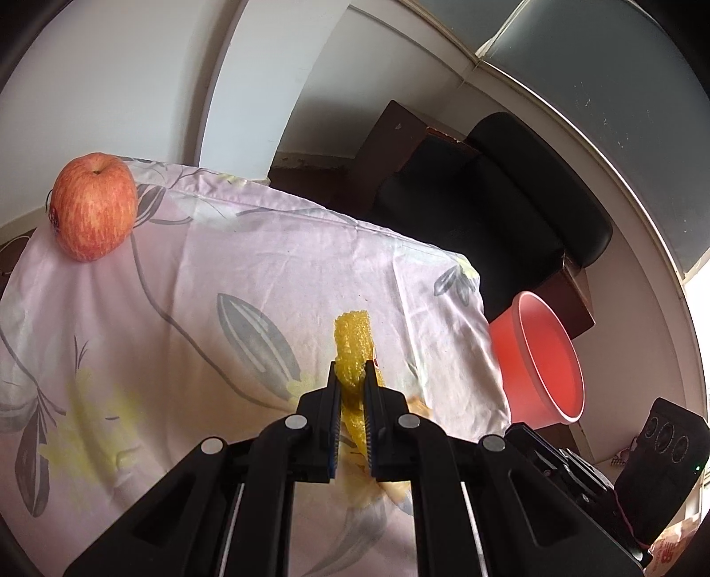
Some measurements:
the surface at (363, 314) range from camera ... 14.9 cm.
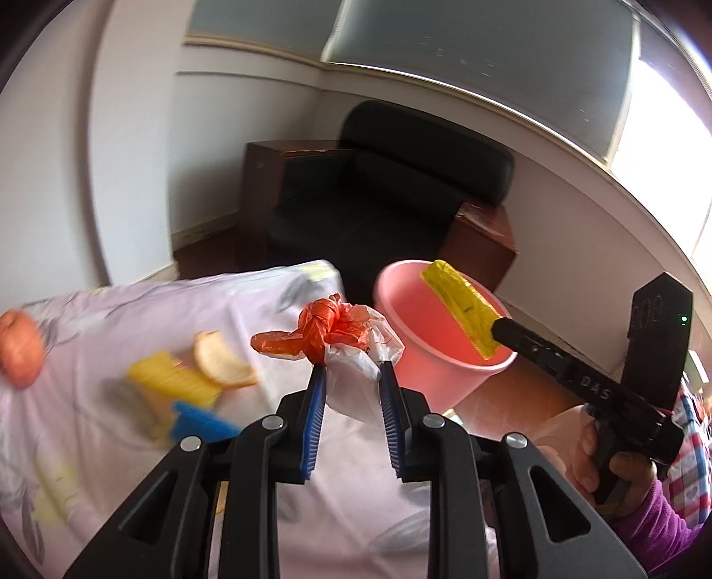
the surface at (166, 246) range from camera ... 83.2 cm.
